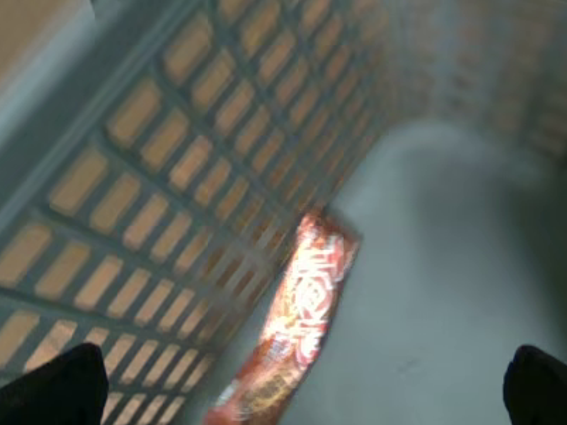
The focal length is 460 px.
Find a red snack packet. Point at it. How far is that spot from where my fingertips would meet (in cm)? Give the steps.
Where the fingertips would meet: pixel (297, 372), depth ~ 9.5 cm
Red snack packet: pixel (243, 418), depth ~ 31.3 cm
Ahead = object depth - fingertip depth = 31.3 - 9.5 = 21.8 cm
Right of the fingertips ~ -3.9 cm
Down from the fingertips ~ 11.0 cm
Total distance = sqrt(ahead**2 + right**2 + down**2) = sqrt(21.8**2 + (-3.9)**2 + 11.0**2) = 24.7 cm
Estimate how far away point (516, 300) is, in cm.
31.2
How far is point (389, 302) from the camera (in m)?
0.333
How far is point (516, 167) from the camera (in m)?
0.340
